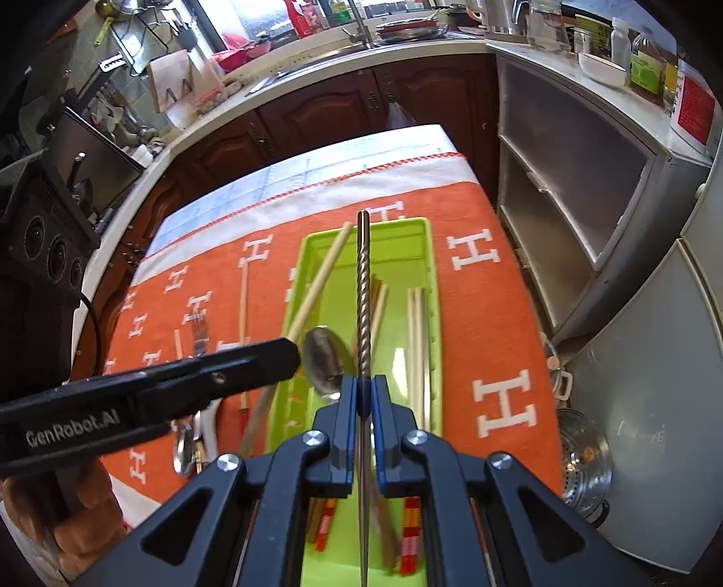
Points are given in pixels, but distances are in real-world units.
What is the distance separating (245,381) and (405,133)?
467mm

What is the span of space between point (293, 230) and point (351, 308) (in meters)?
0.153

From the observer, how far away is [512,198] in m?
0.797

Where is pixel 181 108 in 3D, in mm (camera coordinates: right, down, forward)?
(-753, -845, 728)

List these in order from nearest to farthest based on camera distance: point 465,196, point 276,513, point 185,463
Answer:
1. point 276,513
2. point 185,463
3. point 465,196

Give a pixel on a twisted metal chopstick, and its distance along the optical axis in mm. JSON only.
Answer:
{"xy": [363, 292], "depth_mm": 133}

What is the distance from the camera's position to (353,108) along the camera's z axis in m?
0.671

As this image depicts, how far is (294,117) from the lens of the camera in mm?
676

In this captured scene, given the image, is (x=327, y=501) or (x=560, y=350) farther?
(x=560, y=350)

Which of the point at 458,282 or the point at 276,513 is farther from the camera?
the point at 458,282

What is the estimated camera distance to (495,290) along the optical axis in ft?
0.742

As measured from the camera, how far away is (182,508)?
0.045 m

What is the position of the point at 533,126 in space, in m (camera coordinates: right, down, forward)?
(0.433, -0.467, 0.480)

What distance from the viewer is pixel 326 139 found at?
0.758 metres

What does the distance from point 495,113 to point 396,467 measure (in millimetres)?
1002

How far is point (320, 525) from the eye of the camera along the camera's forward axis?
16.6 centimetres

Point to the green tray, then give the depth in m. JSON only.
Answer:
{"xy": [430, 289], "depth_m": 0.198}

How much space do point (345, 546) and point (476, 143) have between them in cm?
105.7

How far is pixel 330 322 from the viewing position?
257 millimetres
